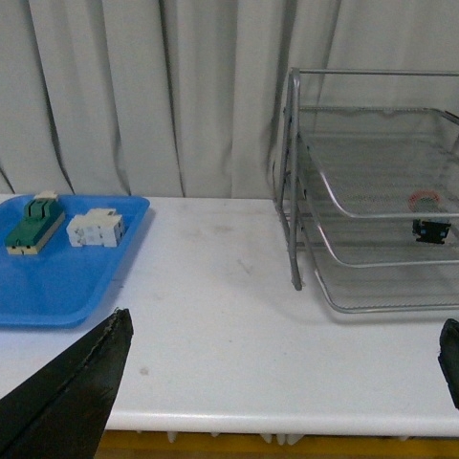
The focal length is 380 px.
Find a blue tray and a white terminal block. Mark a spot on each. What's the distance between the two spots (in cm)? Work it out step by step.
Blue tray: at (3, 282), depth ≈ 52.0 cm
White terminal block: at (98, 227), depth ≈ 56.7 cm
Difference across the image ≈ 13.8 cm
Depth difference = 56.7 - 52.0 = 4.7 cm
Straight-line distance = √(difference across the image² + depth difference²) = √(13.8² + 4.7²) = 14.6 cm
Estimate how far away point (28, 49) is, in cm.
58.4
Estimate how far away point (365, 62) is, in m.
0.598
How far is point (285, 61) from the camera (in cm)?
60.7
